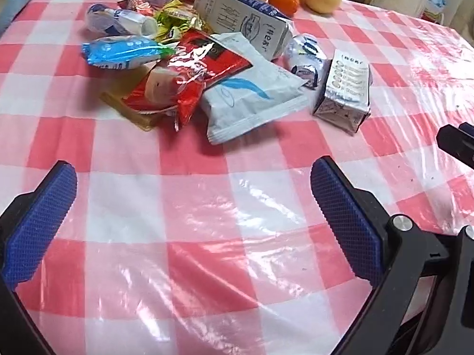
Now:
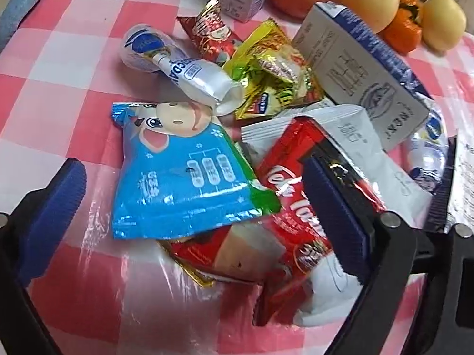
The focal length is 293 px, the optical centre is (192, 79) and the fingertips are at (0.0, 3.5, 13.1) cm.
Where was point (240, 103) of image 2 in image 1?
[157, 35]
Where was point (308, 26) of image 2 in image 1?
out of view
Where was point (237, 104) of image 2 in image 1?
[155, 35]
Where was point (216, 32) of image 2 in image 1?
[141, 5]
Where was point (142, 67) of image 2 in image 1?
[99, 27]
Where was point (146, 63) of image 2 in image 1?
[101, 18]
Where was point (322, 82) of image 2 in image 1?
[213, 27]
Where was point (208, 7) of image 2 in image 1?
out of view
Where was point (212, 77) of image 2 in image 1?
[135, 15]
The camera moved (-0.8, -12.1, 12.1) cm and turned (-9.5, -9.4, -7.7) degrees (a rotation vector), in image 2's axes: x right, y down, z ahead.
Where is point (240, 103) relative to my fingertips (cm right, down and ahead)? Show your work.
Same point in image 1: (157, 35)
Lens distortion: small
With the camera's turn undone = (157, 35) rotated by (9.5, 9.4, 7.7) degrees = (215, -17)
Disparity in y = -17 − 103 = -120 px
Pixels from centre = -17 − 79 = -96 px
Depth = (focal length × move down − pixels from centre × move ahead) / disparity = (293 × (-12.1) − (-96) × 12.1) / (-120) = (-3545.3 − (-1161.6)) / (-120) = -2383.7 / (-120) = 19.9 cm
Right of the camera = (x − centre x) × depth / focal length = (240 − 192) × 19.9 / 293 = 3.3 cm
Down from the camera = (y − centre y) × depth / focal length = (103 − 79) × 19.9 / 293 = 1.6 cm
Offset = (right, down, depth) − fingertips = (3.3, 1.6, 19.9) − (0.0, 3.5, 13.1) = (3.3, -1.9, 6.8) cm
Between the fingers? no
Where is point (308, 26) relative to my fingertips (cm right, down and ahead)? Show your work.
Same point in image 1: out of view, so can't triangulate
Estimated depth ≈ 22.9 cm
Right of the camera ≈ 9.7 cm
Down from the camera ≈ -4.4 cm
Offset = (right, down, depth) − fingertips = (9.7, -4.4, 22.9) − (0.0, 3.5, 13.1) = (9.7, -7.9, 9.8) cm
Between the fingers? no
